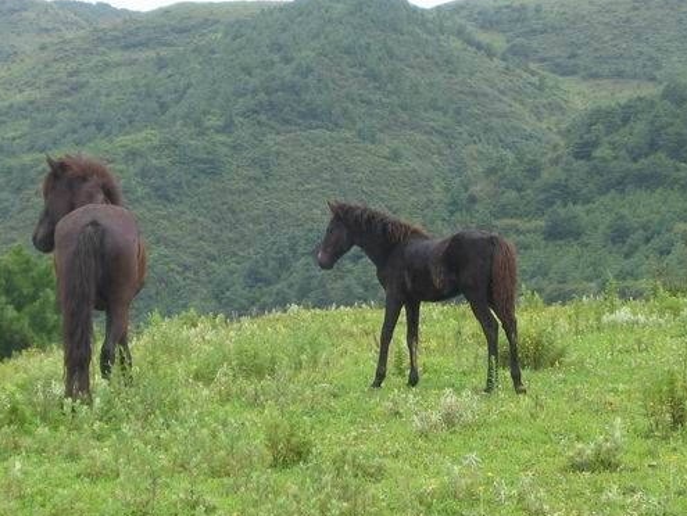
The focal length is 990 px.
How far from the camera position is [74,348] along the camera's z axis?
31.8 ft

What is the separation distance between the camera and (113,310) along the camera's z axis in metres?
10.2

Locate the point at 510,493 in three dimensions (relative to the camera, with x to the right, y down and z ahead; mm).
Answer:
(1186, 1675, 7081)

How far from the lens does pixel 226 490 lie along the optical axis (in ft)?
24.6

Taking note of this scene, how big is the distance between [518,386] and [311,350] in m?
3.44

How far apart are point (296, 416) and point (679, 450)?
359 cm

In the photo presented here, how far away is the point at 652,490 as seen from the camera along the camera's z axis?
7081 millimetres

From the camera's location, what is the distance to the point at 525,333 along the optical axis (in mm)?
12384

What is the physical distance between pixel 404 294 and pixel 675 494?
515 cm

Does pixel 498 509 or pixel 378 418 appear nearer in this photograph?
pixel 498 509

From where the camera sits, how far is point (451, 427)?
915 cm

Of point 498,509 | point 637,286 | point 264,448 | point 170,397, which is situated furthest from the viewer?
point 637,286

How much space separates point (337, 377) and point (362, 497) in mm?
5612

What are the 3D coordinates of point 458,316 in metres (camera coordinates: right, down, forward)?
(2.03, 1.04, 17.48)

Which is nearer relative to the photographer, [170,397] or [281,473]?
[281,473]

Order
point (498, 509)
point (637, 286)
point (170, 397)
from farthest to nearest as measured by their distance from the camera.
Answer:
point (637, 286) → point (170, 397) → point (498, 509)

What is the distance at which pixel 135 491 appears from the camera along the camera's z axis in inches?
281

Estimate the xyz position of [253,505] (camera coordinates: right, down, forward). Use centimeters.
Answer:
(-63, 174, 698)

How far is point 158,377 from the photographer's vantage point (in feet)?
33.7

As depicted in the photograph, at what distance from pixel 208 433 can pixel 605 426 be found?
3.42 meters

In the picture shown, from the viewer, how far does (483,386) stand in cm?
1138

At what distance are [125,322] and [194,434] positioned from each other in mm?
2226
